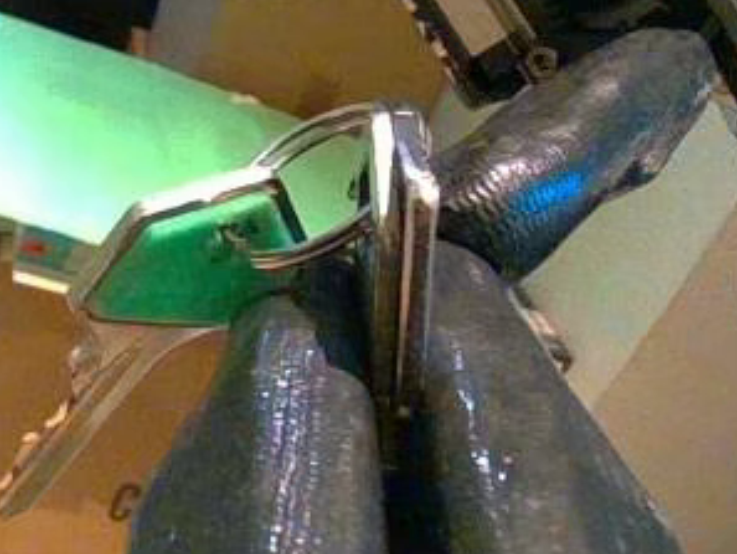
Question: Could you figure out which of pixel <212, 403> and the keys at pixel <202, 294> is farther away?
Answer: the keys at pixel <202, 294>

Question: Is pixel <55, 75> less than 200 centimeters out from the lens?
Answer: yes

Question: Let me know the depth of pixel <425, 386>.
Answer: about 7.3 centimeters

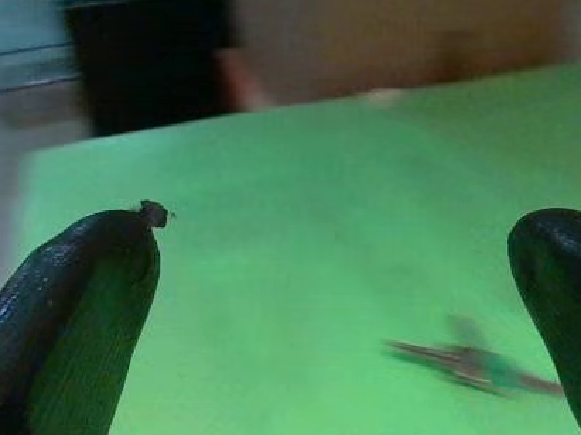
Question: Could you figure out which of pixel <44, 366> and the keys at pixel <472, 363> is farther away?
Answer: the keys at pixel <472, 363>

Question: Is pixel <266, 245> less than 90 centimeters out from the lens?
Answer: yes

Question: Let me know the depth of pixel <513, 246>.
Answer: about 10.1 centimeters

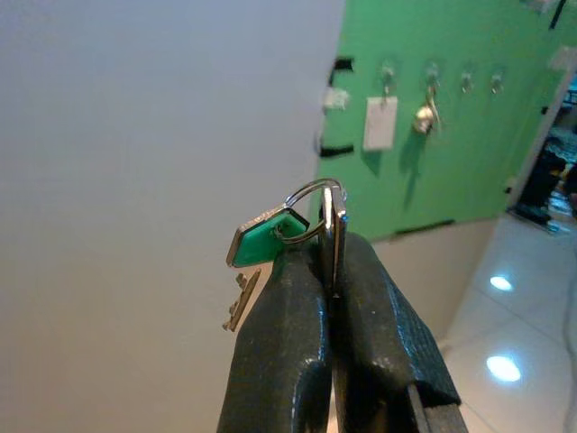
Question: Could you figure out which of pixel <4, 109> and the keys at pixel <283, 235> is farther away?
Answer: pixel <4, 109>

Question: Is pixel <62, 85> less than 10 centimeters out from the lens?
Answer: no

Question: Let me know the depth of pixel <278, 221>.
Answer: about 9.9 centimeters

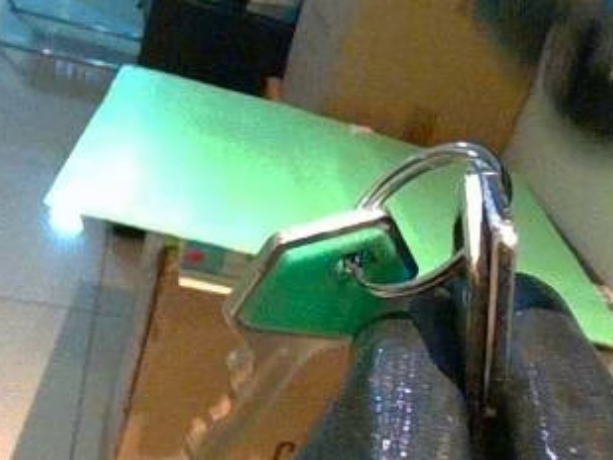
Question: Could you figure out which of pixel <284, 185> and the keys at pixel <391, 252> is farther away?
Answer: pixel <284, 185>

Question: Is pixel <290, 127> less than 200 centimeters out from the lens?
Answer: yes

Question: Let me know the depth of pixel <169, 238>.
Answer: about 81.5 centimeters

